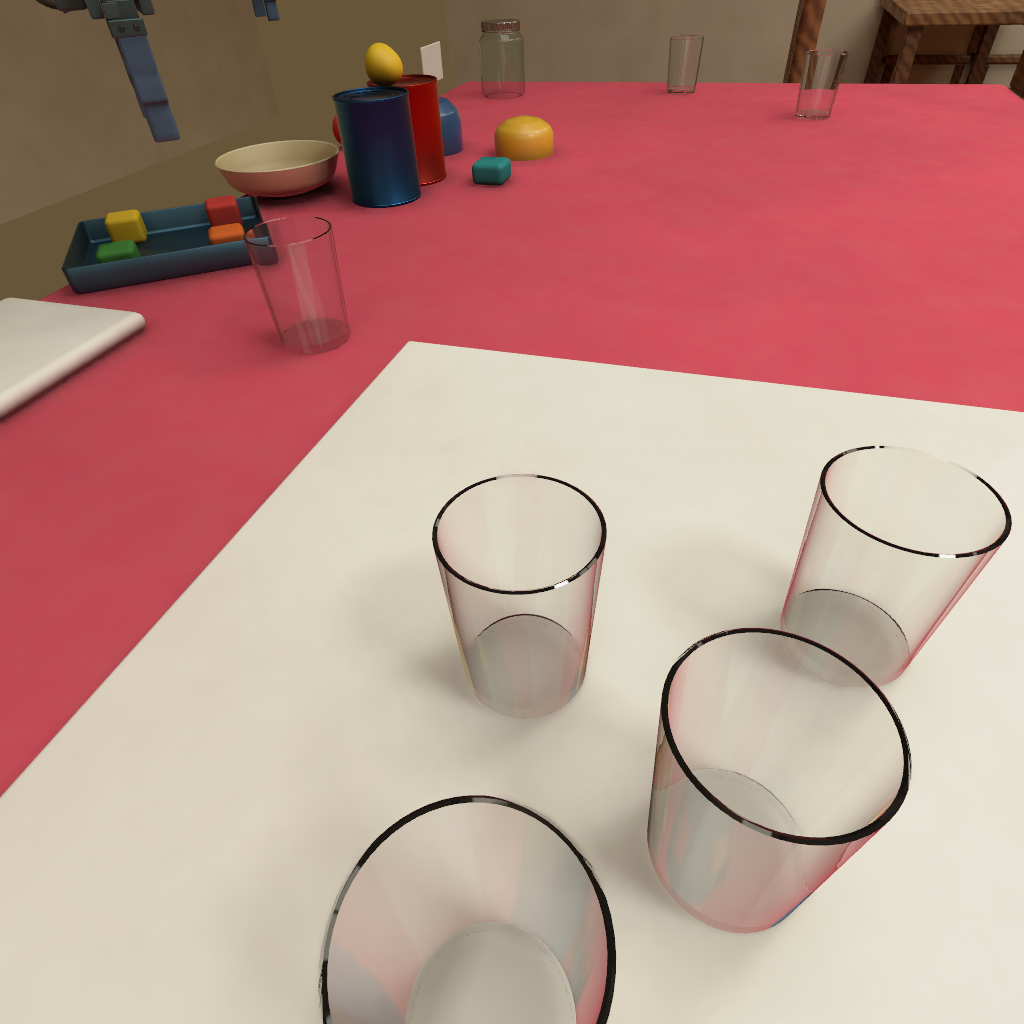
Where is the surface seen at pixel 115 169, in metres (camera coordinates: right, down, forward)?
(-2.465, -2.129, 3.996)

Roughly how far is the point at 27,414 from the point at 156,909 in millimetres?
457

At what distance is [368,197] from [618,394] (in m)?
0.60

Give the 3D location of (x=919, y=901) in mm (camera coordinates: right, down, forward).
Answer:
(151, 145, 239)

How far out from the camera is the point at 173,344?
2.032 ft

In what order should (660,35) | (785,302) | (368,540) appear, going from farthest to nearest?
(660,35)
(785,302)
(368,540)

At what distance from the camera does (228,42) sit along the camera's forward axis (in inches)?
183.76

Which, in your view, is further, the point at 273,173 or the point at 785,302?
the point at 273,173

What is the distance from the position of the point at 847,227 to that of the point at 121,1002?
93.2 centimetres

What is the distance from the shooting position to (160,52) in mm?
4155

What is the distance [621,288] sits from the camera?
0.67 meters

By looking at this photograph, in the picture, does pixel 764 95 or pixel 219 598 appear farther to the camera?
pixel 764 95

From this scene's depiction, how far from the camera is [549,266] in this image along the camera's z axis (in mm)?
726

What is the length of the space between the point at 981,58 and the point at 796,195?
13.184ft

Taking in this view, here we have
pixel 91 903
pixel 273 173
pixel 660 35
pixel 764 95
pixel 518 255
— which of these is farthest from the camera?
pixel 660 35

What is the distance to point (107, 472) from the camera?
470mm

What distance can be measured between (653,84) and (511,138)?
719 mm

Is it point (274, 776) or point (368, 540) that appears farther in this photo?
point (368, 540)

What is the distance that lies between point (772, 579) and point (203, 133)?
5.57 meters

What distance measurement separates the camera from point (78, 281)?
2.323 feet

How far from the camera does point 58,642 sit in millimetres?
355

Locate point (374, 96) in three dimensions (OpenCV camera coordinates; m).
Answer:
(-0.184, -0.557, 0.862)

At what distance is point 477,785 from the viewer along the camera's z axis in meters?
0.28
